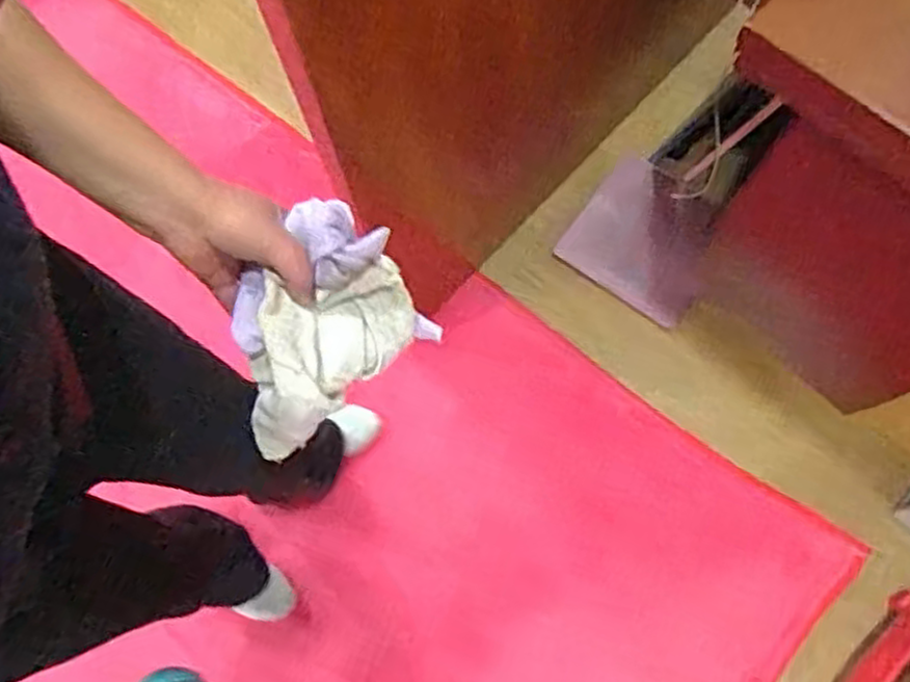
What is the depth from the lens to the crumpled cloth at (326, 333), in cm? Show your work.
Edge pixels: (262, 457), (437, 323)
Physical size parallel to the image plane ≈ 16.6 cm
Size in the image = √((437 - 262)² + (457 - 323)²) = 220 px
Focal length ≈ 770 px
Depth = focal length × physical size / size in the image = 770 × 16.6 / 220 = 58.1 cm
